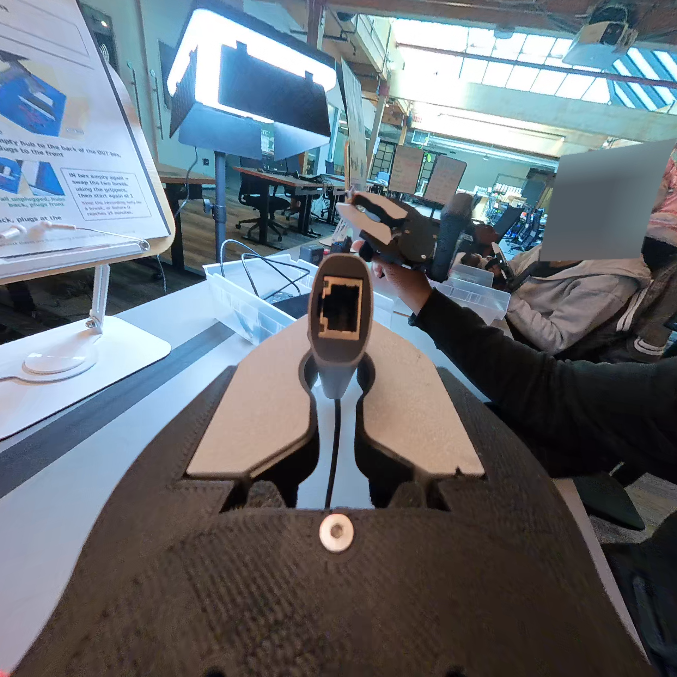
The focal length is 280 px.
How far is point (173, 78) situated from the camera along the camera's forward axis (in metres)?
0.49

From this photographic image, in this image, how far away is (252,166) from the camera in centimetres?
340.5

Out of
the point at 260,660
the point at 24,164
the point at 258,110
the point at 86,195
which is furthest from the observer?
the point at 258,110

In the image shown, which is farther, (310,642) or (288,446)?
(288,446)

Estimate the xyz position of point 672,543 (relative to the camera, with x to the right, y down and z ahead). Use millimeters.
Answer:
(354, 218, 301)

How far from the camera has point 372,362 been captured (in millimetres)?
97

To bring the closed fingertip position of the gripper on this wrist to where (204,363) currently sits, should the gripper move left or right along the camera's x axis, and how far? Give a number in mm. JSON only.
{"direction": "left", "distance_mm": 208}

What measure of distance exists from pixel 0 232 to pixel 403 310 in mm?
702

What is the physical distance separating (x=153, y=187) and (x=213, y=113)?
1.043 feet

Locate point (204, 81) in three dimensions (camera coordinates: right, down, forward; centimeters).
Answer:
(-17.5, -33.6, 37.1)

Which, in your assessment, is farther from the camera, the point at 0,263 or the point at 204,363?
the point at 204,363

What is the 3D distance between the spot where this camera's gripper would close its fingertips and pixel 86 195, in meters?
0.37

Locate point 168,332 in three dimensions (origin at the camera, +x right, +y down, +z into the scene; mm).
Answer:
(-291, -10, 486)

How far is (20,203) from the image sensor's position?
10.84 inches

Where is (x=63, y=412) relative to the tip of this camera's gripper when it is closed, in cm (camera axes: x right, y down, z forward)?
(-31.3, 9.4, 18.0)

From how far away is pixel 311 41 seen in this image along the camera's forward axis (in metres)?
4.32

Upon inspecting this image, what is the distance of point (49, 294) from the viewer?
171.0cm

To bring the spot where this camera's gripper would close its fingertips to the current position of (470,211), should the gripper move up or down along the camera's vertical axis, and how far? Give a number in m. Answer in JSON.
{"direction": "up", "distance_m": 0.134}

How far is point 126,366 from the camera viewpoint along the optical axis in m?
0.40

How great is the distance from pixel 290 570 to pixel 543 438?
0.49 metres

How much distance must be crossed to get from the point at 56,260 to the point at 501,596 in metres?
0.41

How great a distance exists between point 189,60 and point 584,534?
80.0 cm

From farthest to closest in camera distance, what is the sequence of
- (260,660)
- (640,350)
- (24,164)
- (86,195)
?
(640,350) > (86,195) > (24,164) > (260,660)

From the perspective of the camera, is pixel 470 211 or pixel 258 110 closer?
pixel 470 211

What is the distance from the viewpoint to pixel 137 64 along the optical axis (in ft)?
12.79

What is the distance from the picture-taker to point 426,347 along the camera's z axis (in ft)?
2.03

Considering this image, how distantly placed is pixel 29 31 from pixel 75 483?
17.53 inches
